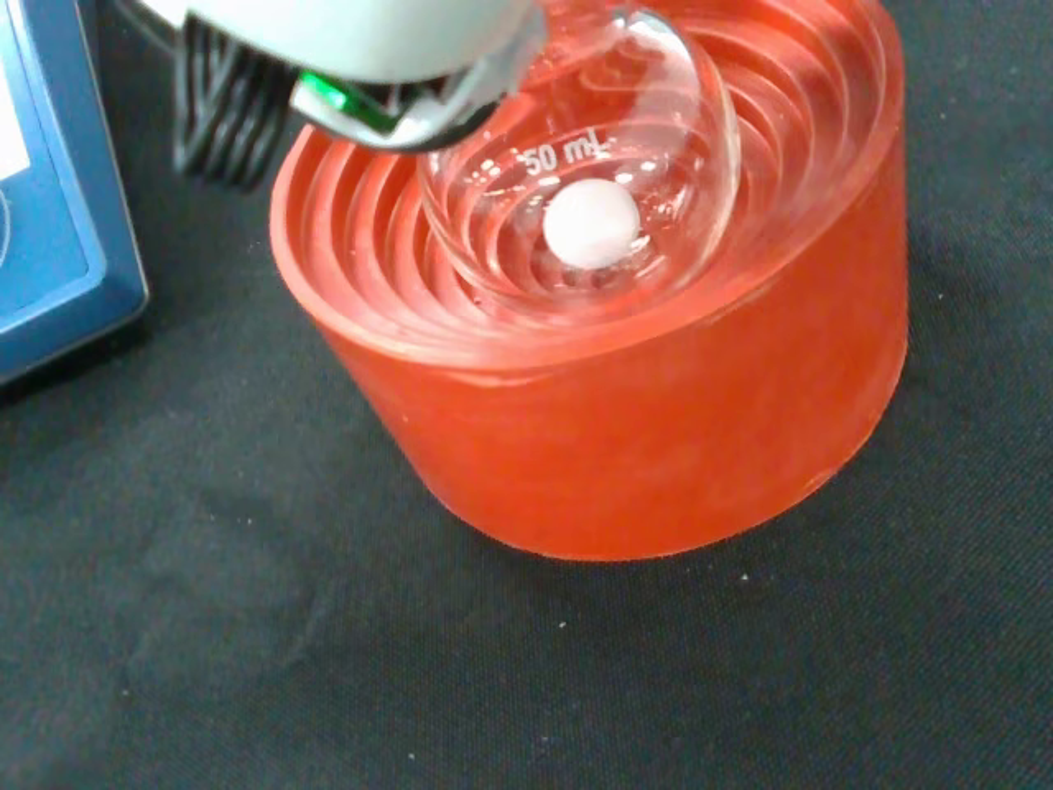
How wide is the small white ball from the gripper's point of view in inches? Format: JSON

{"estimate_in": 0.5}

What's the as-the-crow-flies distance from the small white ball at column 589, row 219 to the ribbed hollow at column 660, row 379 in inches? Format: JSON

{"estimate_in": 1.2}

